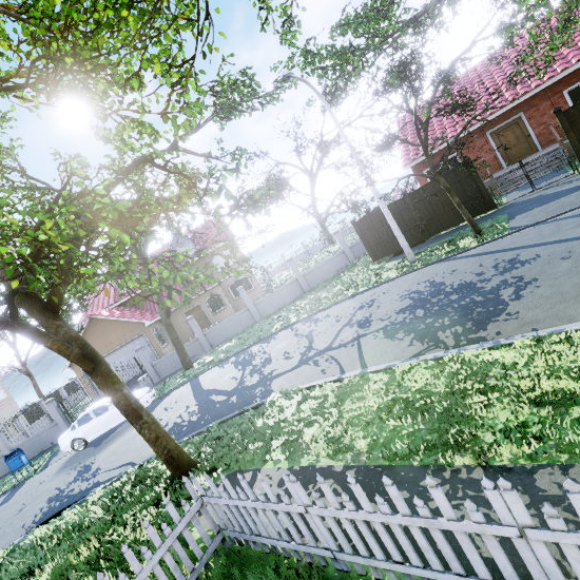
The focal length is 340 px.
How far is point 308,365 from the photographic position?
10329mm

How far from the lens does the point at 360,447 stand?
5565 mm

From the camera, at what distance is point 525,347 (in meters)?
5.76

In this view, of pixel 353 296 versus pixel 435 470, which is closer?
pixel 435 470

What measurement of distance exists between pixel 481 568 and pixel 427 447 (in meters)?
2.02

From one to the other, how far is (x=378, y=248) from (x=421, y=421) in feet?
46.0

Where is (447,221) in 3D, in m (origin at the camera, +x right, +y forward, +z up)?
(7.41, 16.23, 3.26)

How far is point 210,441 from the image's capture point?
8.84 meters

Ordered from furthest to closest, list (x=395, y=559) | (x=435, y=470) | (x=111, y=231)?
(x=435, y=470), (x=395, y=559), (x=111, y=231)

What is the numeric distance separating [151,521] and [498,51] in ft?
91.6

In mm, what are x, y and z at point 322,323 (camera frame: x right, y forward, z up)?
(1260, 13789, -1307)

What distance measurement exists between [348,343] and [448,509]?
749 cm

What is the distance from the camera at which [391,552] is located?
3.33 metres

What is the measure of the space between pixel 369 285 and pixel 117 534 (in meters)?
12.0

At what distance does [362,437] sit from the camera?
5.79 meters

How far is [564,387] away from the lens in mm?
4572

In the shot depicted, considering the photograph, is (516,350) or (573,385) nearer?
(573,385)

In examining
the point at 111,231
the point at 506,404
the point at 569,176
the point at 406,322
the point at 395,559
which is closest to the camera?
the point at 111,231

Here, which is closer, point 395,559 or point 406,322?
point 395,559

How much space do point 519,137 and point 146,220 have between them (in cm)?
2095

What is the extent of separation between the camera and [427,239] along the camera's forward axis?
56.2ft

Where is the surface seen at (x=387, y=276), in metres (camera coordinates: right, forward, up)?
(4.11, 14.59, 0.60)

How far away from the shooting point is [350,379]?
26.7ft
